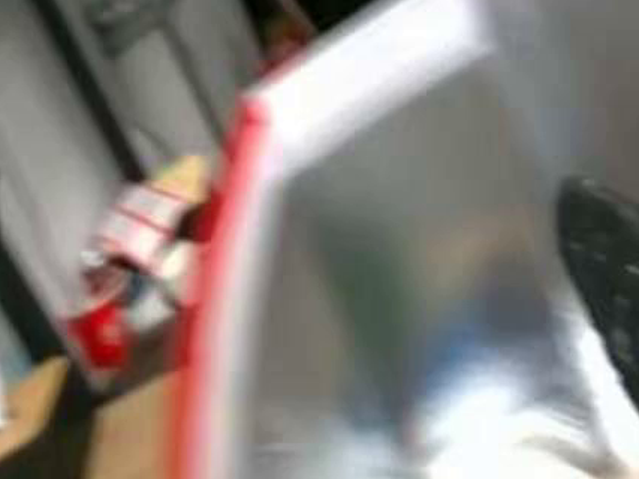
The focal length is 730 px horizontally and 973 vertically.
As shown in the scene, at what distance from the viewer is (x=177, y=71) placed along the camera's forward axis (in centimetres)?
180.6

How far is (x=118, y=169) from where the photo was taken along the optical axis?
142.3 centimetres

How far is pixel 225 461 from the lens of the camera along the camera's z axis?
8.87 inches

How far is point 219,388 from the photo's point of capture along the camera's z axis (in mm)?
232

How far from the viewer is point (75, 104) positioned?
133.6cm

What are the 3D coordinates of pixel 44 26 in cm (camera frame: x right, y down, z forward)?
(-51.8, -30.0, 128.9)

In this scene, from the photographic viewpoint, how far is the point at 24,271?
0.937m

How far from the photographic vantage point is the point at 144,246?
48.71 inches

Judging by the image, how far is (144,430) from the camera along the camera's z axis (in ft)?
2.414

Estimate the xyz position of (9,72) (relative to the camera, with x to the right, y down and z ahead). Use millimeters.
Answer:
(-518, -208, 1141)

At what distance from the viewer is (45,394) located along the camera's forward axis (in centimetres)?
71.3
